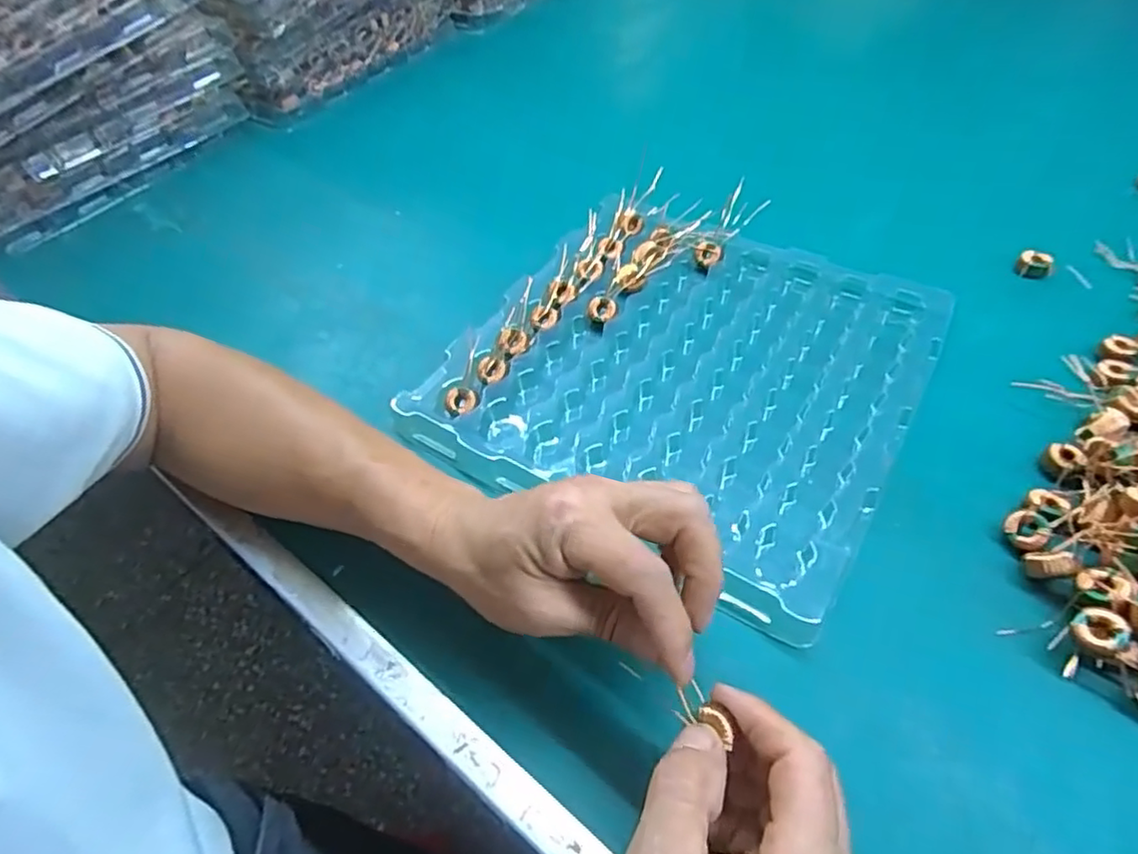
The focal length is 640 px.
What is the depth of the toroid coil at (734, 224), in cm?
50.7
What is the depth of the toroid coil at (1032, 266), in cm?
48.8
